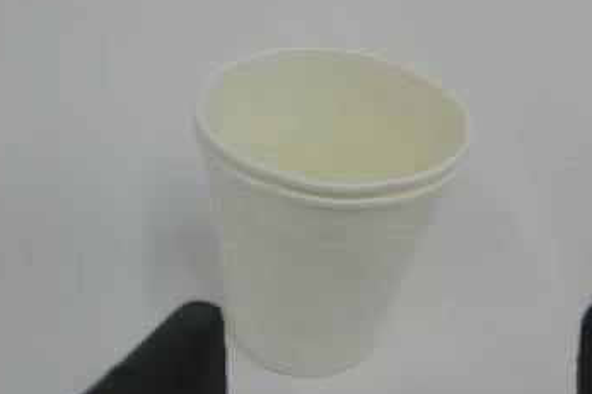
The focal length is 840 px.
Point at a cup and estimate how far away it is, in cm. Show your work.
Position in the image: (331, 145)
Opposite edges: (234, 336), (364, 54)
Size in pixels = √((364 - 234)² + (336 - 54)²) = 311 px
Actual size ≈ 9.8 cm
Distance = focal length · actual size / size in pixels = 840 · 9.8 / 311 = 26.5 cm
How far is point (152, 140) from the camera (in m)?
0.341
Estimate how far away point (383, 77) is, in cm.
26.3
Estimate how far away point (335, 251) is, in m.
0.226
